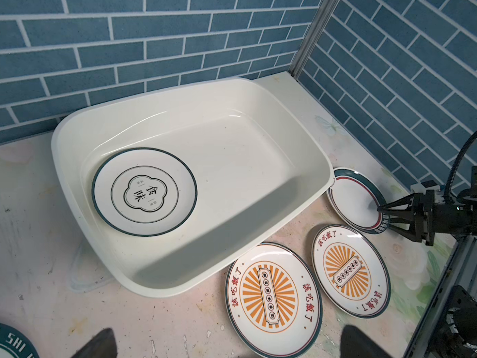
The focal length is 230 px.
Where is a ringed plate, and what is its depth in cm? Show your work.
Pixel: (143, 183)
Opposite edges: (92, 192), (196, 192)
Apparent size = 196 - 92 = 104 px
Actual size ≈ 18.1 cm
Distance = focal length × actual size / apparent size = 230 × 18.1 / 104 = 40.0 cm
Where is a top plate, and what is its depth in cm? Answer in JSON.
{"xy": [355, 196], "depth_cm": 59.8}
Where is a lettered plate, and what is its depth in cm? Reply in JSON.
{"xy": [273, 298], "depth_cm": 40.8}
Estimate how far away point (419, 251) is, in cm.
57.1
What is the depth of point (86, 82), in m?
0.44
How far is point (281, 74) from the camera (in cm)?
78.8
